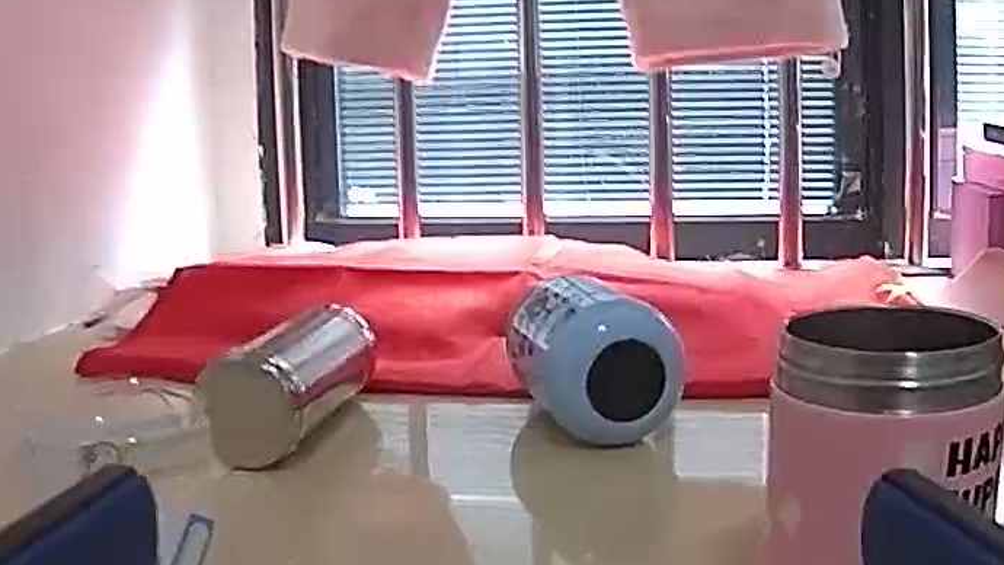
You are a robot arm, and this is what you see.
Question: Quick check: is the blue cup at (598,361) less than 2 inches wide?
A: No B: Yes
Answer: A: No

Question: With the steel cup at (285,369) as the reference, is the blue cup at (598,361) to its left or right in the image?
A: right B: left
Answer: A: right

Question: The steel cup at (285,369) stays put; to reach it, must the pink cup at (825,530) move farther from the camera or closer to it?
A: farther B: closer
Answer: A: farther

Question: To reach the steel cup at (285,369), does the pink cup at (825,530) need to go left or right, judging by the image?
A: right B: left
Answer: B: left

